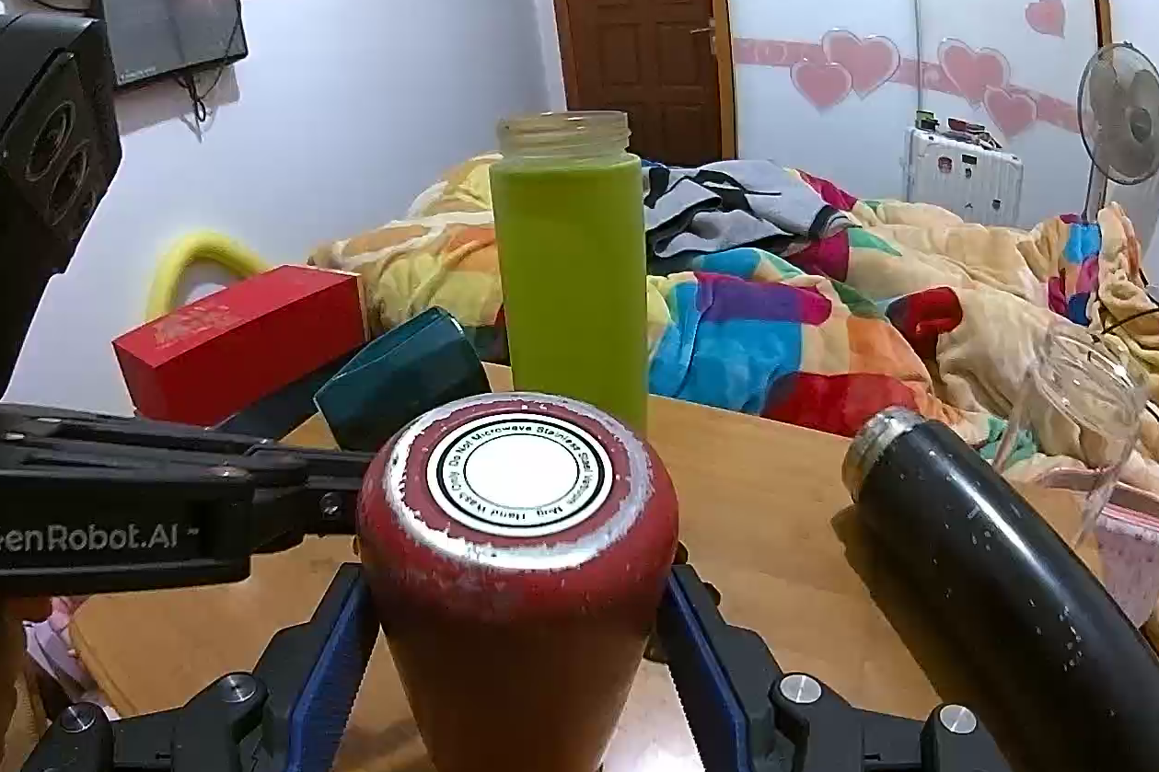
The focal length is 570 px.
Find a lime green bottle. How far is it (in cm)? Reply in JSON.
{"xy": [567, 180], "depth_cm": 18.9}
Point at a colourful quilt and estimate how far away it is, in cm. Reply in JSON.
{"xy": [925, 309], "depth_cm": 48.8}
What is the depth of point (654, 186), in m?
0.79
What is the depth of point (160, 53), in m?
0.88
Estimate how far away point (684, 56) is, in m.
2.12
